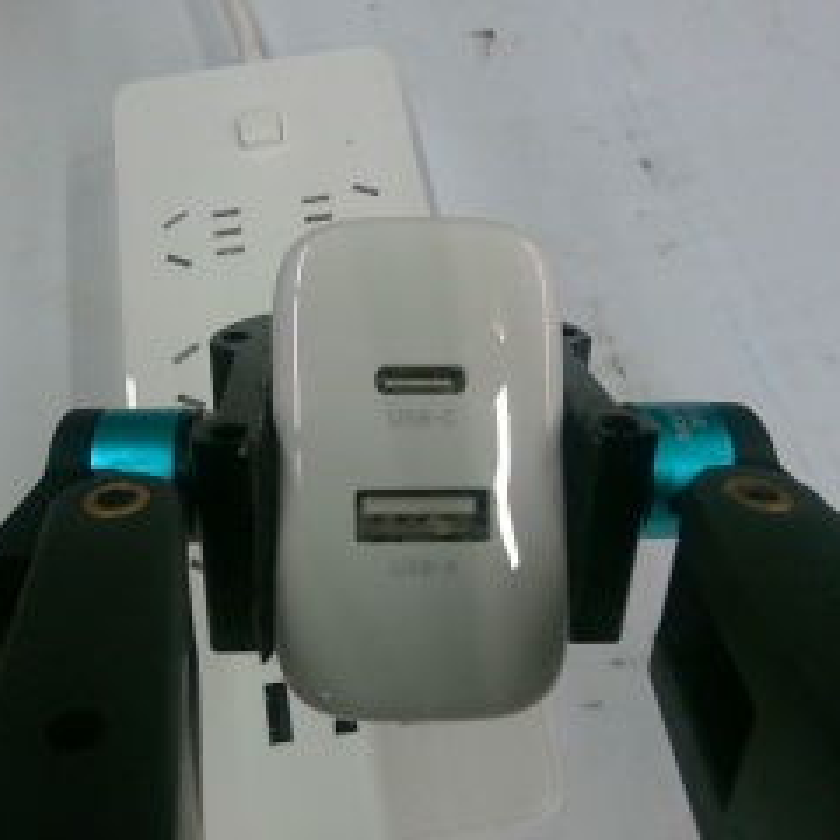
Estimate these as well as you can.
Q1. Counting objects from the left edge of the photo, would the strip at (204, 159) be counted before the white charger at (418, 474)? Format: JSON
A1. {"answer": "yes"}

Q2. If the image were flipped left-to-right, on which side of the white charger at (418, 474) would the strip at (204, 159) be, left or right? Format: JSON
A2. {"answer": "right"}

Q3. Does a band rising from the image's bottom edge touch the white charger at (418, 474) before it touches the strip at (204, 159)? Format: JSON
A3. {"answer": "yes"}

